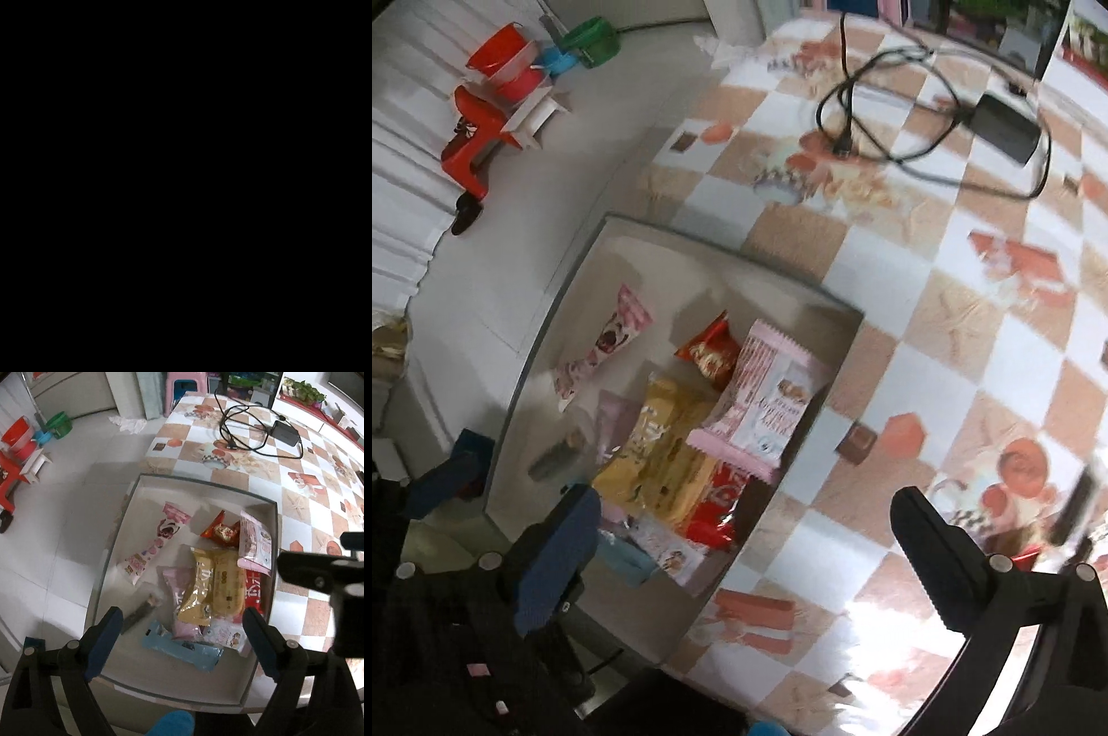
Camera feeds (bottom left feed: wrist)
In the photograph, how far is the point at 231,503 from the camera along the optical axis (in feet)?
0.83

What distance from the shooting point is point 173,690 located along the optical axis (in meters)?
0.17

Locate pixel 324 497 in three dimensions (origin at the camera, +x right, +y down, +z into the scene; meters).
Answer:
(0.305, -0.126, 0.261)

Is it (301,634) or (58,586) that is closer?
(301,634)

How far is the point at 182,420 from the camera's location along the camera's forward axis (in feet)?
1.05

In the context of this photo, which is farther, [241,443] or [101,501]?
[101,501]

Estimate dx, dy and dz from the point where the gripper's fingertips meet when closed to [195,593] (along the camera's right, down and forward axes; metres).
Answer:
(0.015, 0.004, 0.065)

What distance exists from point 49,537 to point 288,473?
1.21 metres

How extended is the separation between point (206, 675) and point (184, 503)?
248 millimetres

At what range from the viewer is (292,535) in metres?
0.24

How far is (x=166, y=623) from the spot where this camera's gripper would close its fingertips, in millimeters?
93

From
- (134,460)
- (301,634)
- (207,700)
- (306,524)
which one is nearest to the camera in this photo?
(207,700)

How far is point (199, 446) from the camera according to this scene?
292 millimetres

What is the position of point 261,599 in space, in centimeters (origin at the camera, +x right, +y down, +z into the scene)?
(10.1, 5.7, 19.8)

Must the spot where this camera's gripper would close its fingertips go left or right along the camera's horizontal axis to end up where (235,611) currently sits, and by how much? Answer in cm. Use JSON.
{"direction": "right", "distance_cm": 5.8}

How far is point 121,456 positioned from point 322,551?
1.23 metres

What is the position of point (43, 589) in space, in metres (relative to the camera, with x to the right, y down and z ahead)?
(-0.836, 0.201, 0.775)

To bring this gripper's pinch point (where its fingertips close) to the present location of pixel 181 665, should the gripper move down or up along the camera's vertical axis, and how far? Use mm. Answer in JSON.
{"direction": "down", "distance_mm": 103}

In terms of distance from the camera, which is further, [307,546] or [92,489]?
[92,489]

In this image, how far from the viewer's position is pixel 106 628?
0.265ft

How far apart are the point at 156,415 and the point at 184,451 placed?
1.33m

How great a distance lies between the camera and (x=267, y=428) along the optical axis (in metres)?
0.31

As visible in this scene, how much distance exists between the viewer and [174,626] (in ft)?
0.60

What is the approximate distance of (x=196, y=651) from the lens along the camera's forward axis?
7.30 inches

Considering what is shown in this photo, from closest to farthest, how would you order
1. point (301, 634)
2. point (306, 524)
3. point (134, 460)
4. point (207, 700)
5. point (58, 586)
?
point (207, 700)
point (301, 634)
point (306, 524)
point (58, 586)
point (134, 460)

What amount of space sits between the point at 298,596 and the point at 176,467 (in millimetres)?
295

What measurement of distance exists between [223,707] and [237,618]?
122 mm
